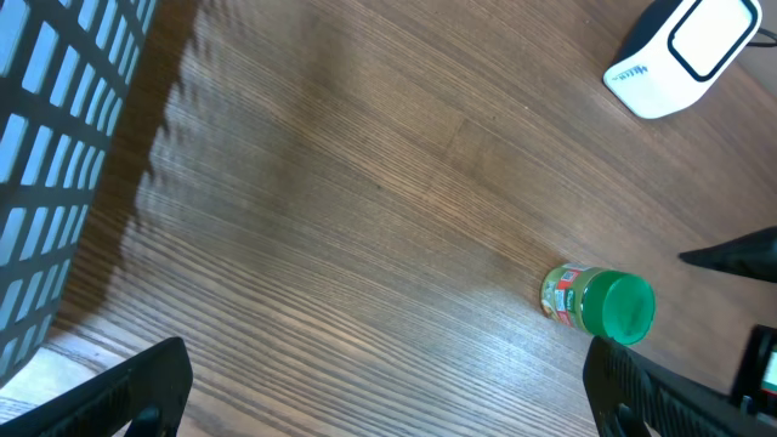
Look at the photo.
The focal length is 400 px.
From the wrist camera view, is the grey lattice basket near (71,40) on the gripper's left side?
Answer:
Yes.
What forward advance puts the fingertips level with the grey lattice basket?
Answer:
11.2 cm.
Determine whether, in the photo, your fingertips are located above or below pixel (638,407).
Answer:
Above.
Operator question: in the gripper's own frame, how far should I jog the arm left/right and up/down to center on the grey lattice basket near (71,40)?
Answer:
13.5 cm left, then 6.8 cm up.
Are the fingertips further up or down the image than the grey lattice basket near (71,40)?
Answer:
Down.
